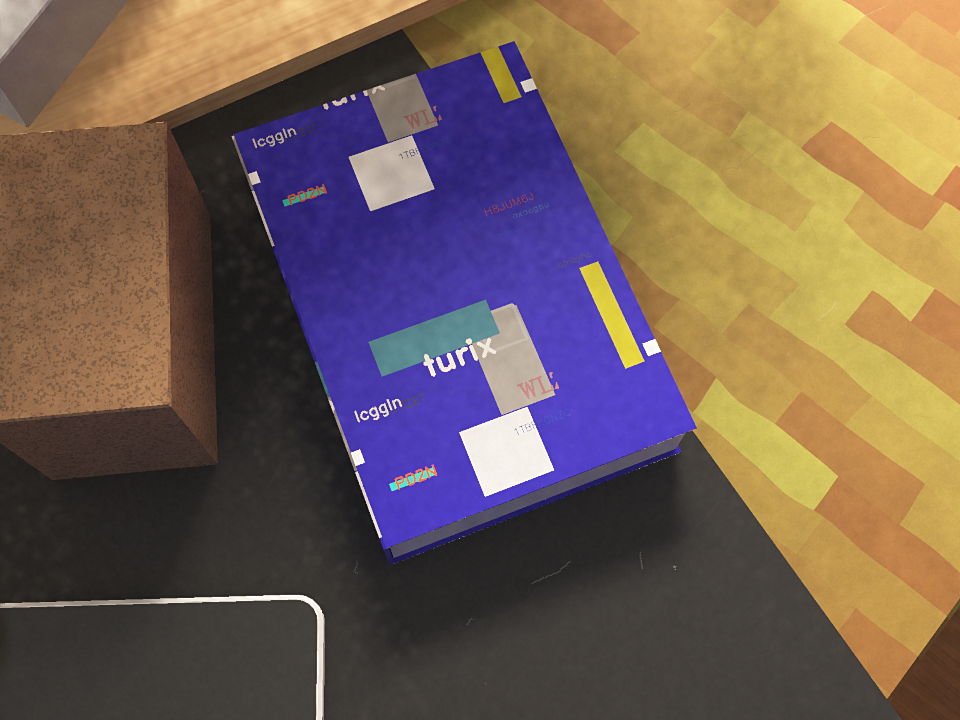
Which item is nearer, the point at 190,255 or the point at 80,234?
the point at 80,234

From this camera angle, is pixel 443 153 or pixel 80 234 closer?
pixel 80 234

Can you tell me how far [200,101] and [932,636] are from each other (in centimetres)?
37.0

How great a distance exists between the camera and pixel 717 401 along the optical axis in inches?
18.88

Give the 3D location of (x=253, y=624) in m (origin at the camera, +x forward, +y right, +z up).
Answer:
(0.439, -0.084, -0.099)

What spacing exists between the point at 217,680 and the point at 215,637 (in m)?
0.016

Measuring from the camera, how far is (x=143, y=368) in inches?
15.65

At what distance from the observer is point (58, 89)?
508 mm

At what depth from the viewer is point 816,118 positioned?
52.4cm

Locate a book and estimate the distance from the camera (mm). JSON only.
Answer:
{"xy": [460, 300], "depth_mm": 454}

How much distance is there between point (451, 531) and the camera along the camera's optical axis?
451 millimetres

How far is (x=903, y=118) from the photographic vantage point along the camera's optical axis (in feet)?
1.719

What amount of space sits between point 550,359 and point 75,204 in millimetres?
181

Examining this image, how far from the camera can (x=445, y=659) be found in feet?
1.455

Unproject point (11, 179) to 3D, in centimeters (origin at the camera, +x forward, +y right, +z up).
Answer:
(42.1, -16.7, 6.4)

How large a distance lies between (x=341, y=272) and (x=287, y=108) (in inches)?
4.15

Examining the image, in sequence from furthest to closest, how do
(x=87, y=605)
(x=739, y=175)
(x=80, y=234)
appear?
(x=739, y=175) > (x=87, y=605) > (x=80, y=234)

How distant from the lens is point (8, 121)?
0.504m
